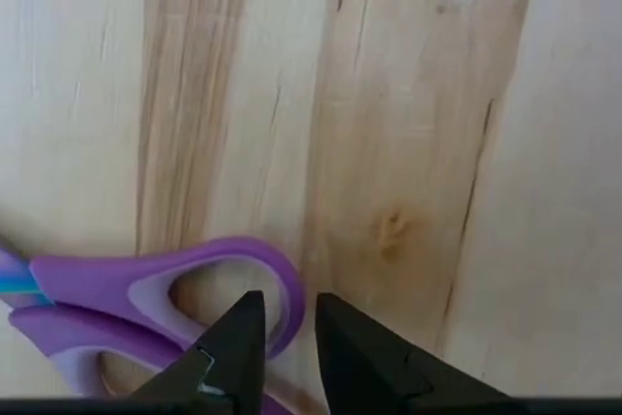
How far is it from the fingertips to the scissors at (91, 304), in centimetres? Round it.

About 5cm from the scissors at (91, 304).

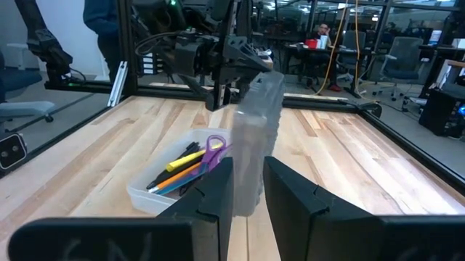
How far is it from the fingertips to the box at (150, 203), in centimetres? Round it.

About 24cm from the box at (150, 203).

